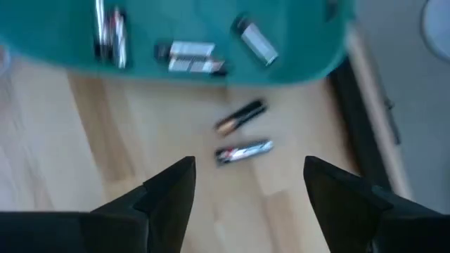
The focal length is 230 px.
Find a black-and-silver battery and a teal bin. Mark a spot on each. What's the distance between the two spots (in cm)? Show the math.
Black-and-silver battery: pixel (232, 154), depth ≈ 19.5 cm
Teal bin: pixel (47, 27), depth ≈ 16.0 cm
Difference across the image ≈ 16.2 cm
Depth difference = 19.5 - 16.0 = 3.5 cm
Distance = √(difference across the image² + depth difference²) = √(16.2² + 3.5²) = 16.6 cm
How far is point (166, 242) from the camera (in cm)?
7.0
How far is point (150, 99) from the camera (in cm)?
20.2
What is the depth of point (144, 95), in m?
0.20
